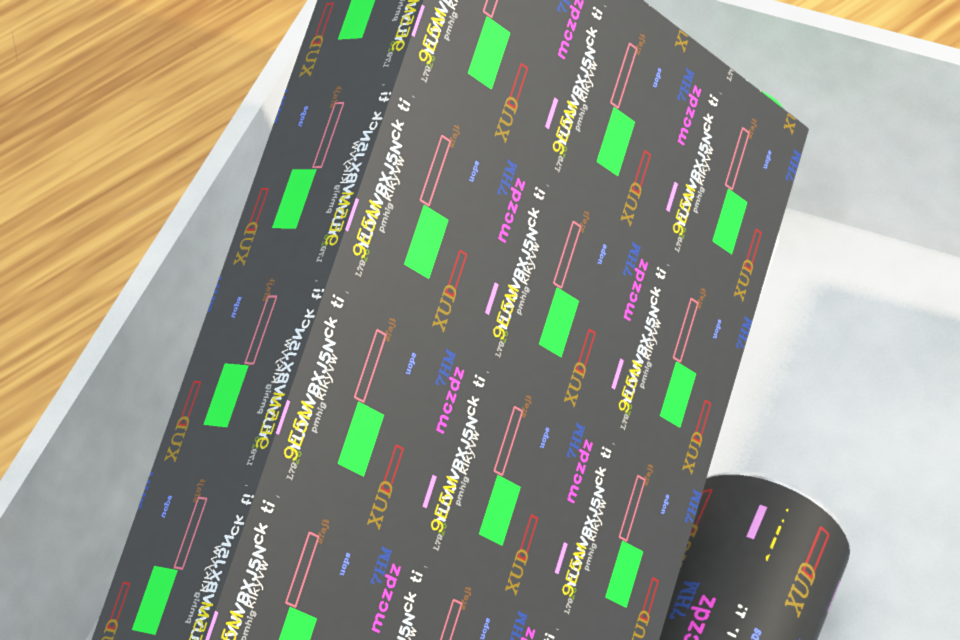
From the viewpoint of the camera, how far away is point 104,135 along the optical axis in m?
1.131

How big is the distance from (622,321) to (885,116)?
9.20 inches

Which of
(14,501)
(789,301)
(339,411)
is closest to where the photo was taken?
(339,411)

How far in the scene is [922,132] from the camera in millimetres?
1006

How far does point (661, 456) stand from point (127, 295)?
0.712ft

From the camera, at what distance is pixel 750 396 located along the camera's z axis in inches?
40.10

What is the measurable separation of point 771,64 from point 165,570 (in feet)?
1.303

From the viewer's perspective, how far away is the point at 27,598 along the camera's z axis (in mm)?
903

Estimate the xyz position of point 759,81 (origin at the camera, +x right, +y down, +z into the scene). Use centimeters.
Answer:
(11.7, -10.0, 102.2)

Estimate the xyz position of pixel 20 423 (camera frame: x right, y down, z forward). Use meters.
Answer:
(-0.195, 0.044, 1.035)

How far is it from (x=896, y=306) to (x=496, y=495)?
1.035 ft

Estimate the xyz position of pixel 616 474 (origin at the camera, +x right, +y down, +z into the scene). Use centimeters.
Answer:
(4.6, 5.2, 82.6)

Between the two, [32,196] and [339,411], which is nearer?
[339,411]

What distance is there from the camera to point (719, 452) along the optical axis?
100.3 centimetres

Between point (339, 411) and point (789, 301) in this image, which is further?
point (789, 301)

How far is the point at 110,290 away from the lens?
1076 millimetres

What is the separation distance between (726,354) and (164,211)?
13.23 inches

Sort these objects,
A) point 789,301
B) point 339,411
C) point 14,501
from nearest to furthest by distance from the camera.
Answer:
point 339,411, point 14,501, point 789,301

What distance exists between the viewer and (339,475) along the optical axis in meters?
0.739

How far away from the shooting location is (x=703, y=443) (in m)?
0.857

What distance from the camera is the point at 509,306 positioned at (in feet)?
2.582

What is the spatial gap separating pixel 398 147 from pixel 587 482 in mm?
140
